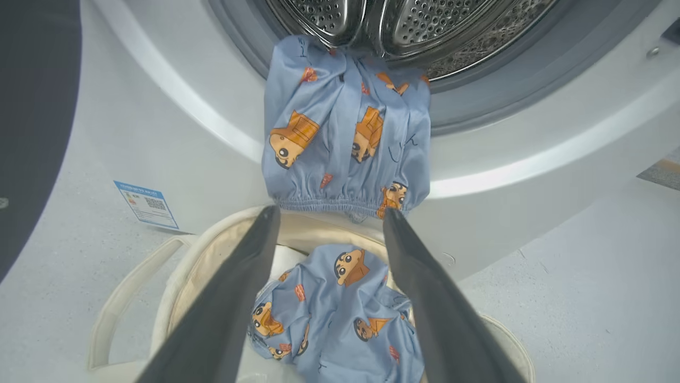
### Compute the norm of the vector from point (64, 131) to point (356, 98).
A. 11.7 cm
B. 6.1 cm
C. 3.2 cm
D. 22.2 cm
D

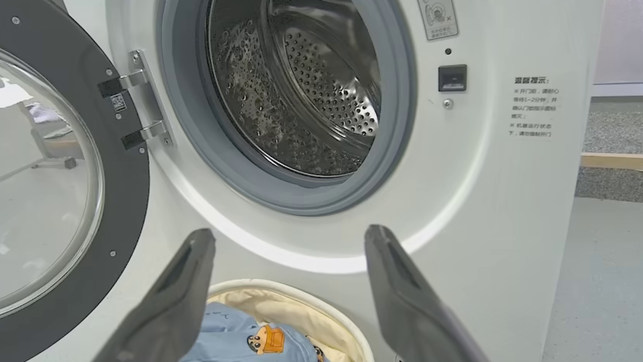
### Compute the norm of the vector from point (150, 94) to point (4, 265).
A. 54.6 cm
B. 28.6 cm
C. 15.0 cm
B

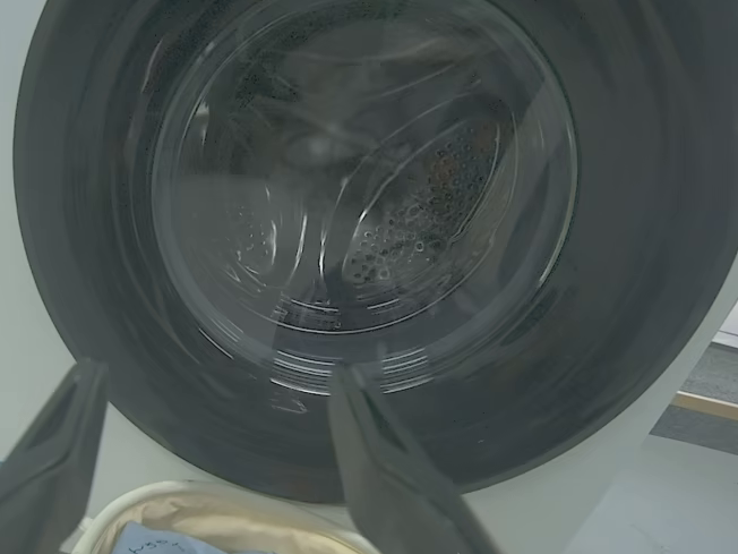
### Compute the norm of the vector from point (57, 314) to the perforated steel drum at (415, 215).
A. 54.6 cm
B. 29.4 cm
B

